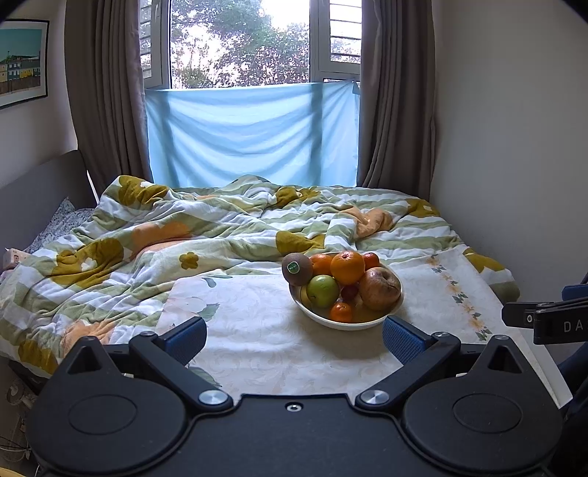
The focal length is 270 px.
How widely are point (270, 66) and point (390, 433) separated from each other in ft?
5.551

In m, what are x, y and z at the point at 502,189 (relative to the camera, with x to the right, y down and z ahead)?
(0.835, -0.269, 0.844)

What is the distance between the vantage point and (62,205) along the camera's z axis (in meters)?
1.024

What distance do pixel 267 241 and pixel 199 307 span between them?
0.479 metres

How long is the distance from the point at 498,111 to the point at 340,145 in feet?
3.197

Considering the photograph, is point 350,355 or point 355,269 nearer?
point 350,355

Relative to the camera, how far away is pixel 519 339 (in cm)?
34.0

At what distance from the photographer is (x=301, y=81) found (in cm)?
135.8

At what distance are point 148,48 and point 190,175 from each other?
2.955 ft

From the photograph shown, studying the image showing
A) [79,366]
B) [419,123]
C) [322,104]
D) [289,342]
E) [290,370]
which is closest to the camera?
[79,366]

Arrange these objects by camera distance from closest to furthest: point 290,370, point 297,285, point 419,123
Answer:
1. point 290,370
2. point 297,285
3. point 419,123

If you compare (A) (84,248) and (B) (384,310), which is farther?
(A) (84,248)

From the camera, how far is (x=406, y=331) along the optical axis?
0.366 feet

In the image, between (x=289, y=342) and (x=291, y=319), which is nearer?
(x=289, y=342)

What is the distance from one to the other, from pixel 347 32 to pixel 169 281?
5.327 ft

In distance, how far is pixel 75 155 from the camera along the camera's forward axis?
3.724ft

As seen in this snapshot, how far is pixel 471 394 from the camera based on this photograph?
5.5cm

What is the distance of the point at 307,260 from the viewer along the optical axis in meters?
0.449

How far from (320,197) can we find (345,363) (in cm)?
97.3

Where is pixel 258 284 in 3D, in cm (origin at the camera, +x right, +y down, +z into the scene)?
(-6.6, 5.2, 50.5)

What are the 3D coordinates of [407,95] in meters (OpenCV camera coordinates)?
(0.624, -0.887, 1.224)

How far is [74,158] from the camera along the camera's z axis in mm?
1128

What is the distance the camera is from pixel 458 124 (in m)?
1.047
